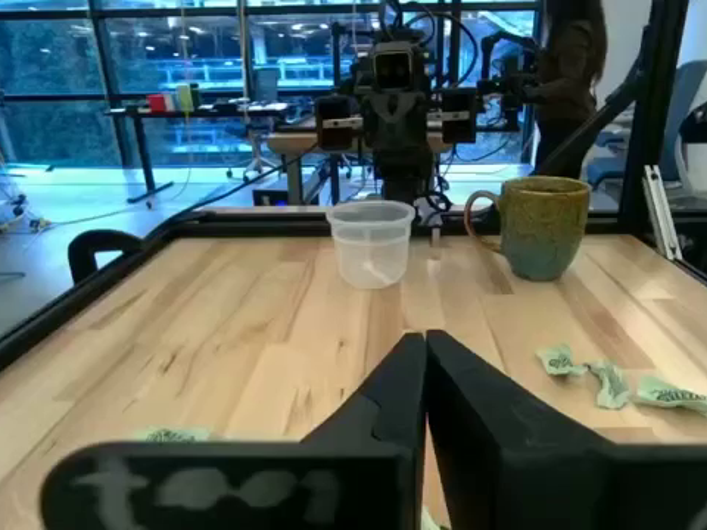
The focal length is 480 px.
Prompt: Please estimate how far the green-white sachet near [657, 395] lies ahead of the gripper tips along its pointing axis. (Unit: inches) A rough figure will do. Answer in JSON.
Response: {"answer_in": 9}

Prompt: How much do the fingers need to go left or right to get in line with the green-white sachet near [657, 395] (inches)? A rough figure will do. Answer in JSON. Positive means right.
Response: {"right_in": 8}

